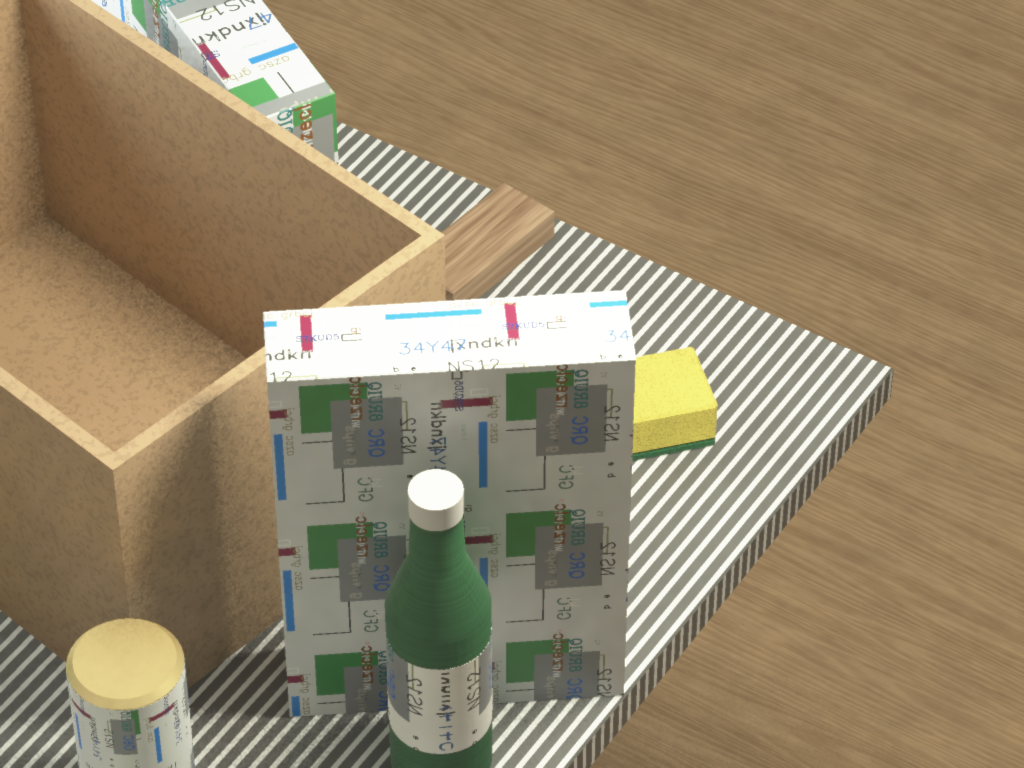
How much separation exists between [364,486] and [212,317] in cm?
37.9

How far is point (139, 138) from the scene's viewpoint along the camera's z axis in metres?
2.30

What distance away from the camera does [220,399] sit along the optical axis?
2.03 metres

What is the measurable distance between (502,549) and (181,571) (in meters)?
0.19

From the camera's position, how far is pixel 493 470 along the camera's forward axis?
201.2cm

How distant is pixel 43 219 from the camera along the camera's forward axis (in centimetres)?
244.8

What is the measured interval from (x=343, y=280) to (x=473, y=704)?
30.1 cm

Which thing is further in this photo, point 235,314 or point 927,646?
point 927,646

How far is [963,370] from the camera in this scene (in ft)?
11.70

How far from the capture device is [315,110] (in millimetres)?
2238

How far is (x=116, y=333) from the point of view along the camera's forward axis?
7.782ft

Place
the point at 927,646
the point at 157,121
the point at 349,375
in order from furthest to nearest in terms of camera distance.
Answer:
the point at 927,646
the point at 157,121
the point at 349,375

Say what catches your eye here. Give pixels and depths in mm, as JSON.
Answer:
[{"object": "block", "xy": [493, 241], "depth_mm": 2402}]

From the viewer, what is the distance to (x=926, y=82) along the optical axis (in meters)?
3.87

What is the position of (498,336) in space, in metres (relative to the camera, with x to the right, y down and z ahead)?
(-0.007, -0.026, 1.970)

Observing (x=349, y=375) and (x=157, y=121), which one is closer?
(x=349, y=375)

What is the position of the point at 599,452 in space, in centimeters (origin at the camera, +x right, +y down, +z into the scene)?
(4.8, 3.8, 200.9)

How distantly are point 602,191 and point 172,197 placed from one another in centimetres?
146.9
